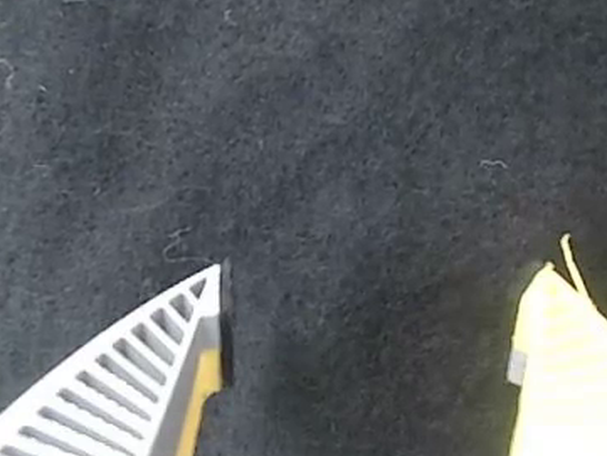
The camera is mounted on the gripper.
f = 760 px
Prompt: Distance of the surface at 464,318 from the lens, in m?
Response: It's about 0.141 meters away.

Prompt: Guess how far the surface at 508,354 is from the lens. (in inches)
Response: 5.5 inches, roughly.

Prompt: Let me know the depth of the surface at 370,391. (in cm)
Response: Approximately 14.1 centimeters.

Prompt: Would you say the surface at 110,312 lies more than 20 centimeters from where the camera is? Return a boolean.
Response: false

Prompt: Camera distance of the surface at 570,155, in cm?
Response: 14.1 centimeters or so.

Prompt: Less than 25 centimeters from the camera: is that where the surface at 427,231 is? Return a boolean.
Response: true

